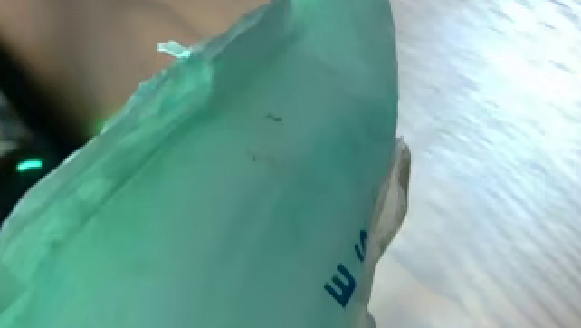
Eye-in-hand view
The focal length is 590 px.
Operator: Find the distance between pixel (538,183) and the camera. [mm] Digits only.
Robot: 165
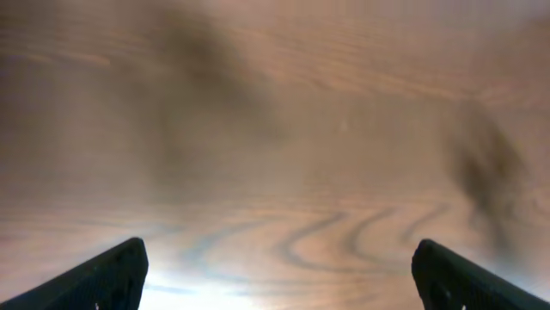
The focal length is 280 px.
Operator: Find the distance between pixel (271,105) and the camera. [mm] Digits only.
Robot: 374
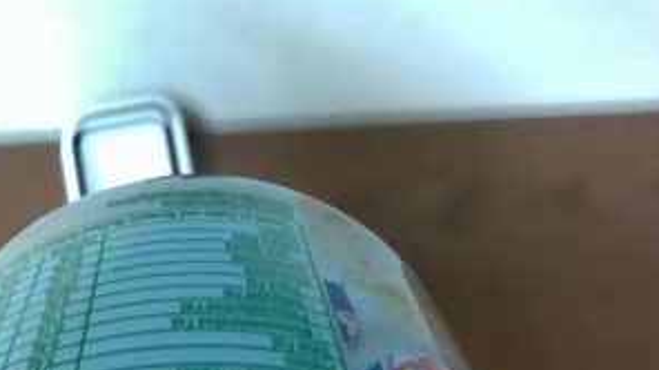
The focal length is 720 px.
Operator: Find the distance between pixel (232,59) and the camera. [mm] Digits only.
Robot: 513
